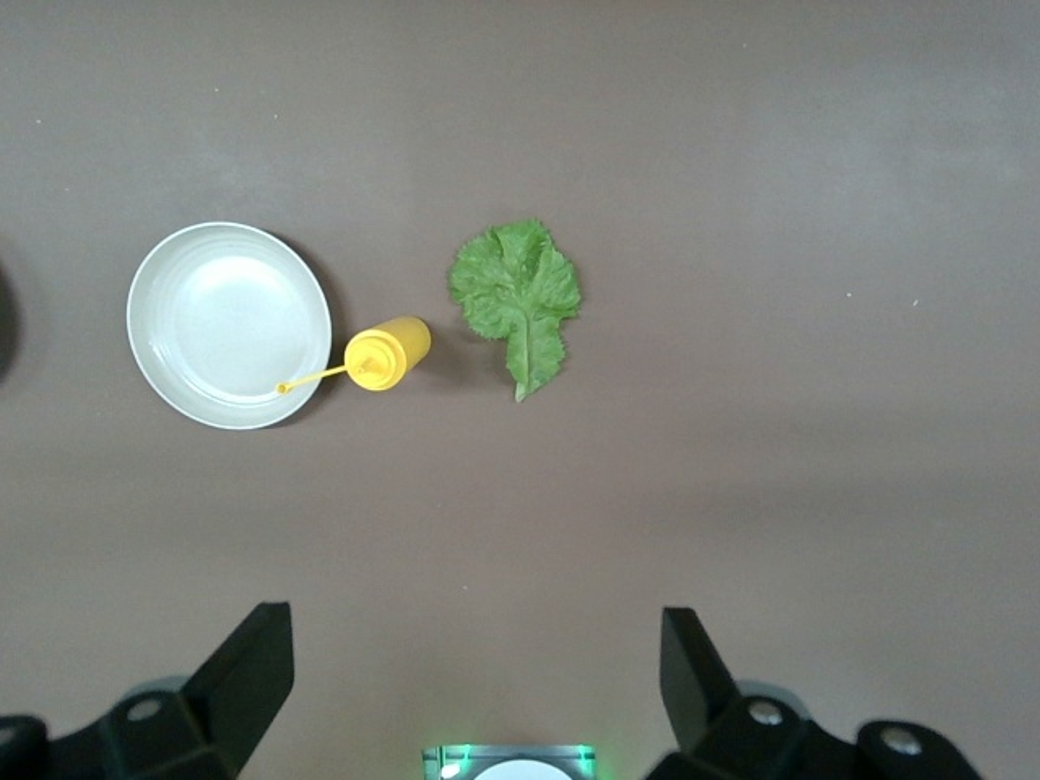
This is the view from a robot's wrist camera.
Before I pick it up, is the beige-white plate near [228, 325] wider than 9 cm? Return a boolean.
True

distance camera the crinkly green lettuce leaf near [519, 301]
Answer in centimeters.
59.5 cm

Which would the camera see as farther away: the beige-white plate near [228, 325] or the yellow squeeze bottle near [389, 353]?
The beige-white plate

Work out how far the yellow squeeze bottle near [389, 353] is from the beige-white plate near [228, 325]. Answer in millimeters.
242 mm

